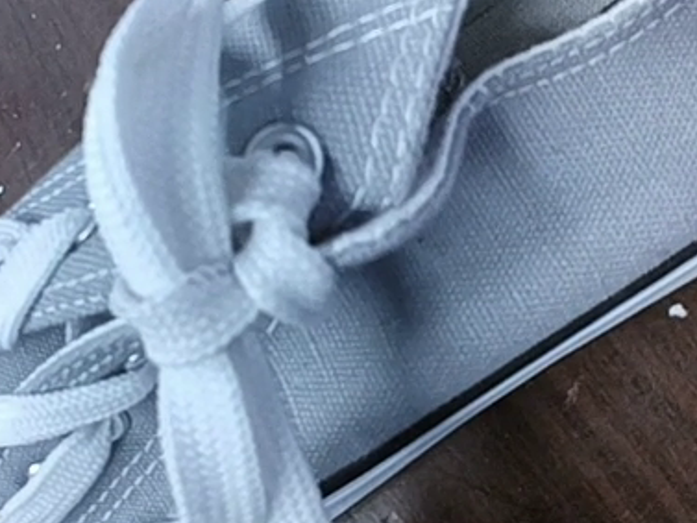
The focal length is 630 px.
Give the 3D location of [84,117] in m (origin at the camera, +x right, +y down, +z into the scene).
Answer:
(-0.073, -0.041, 0.161)

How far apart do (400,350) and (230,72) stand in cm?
4.5

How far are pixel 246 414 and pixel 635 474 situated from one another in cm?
7.9

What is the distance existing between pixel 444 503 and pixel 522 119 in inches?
2.91

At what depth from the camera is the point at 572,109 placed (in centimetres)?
8.0

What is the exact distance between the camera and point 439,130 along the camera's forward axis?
0.073 m

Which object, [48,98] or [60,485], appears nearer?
[60,485]

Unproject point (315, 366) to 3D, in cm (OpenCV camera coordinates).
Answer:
(-0.4, 1.4, 8.4)

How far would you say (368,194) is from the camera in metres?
0.068

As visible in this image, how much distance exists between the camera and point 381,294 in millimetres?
86

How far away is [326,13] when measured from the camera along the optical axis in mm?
72

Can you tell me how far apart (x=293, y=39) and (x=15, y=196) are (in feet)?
0.424

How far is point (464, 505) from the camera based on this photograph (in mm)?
113

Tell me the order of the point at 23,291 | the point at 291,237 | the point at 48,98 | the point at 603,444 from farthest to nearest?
the point at 48,98
the point at 603,444
the point at 23,291
the point at 291,237

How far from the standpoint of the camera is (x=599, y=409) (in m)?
0.108

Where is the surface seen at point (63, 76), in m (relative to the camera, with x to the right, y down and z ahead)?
(-0.084, -0.055, 0.167)

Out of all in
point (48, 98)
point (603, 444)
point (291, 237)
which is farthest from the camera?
point (48, 98)

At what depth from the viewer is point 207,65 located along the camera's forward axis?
66 millimetres

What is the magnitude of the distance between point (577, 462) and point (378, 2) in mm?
87

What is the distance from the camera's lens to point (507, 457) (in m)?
0.112

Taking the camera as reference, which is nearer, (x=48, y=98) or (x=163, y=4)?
(x=163, y=4)

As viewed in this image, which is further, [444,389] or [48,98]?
[48,98]
